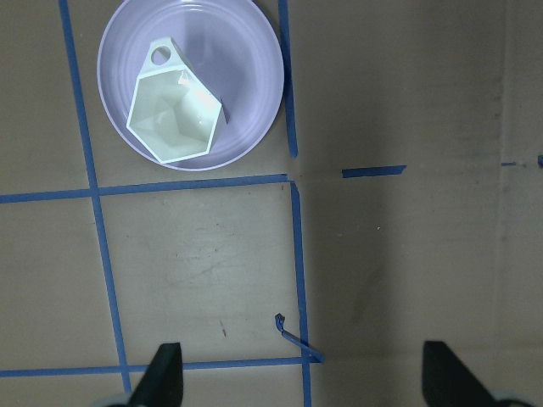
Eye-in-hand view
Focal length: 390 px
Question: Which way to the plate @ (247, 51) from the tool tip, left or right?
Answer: left

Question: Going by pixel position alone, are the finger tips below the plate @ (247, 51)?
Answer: yes

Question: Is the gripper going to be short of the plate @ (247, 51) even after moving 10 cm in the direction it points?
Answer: yes

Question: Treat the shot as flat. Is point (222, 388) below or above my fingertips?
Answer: below

